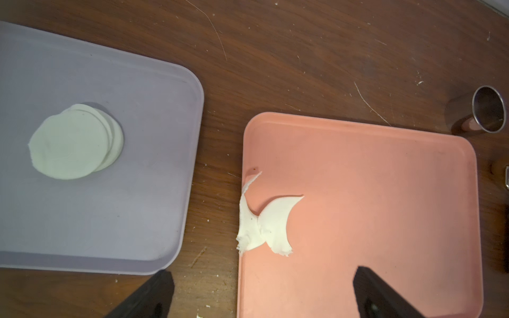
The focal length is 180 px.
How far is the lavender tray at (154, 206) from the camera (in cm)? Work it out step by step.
Real span ≈ 23.2 cm
Edge pixels: (89, 272), (102, 46)
Apparent span = √((102 − 89)² + (272 − 46)²) = 226 px
Depth = focal length × real span / apparent span = 180 × 23.2 / 226 = 18.5 cm
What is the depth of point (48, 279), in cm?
18.1
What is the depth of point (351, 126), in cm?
26.9
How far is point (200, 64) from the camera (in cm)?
23.1
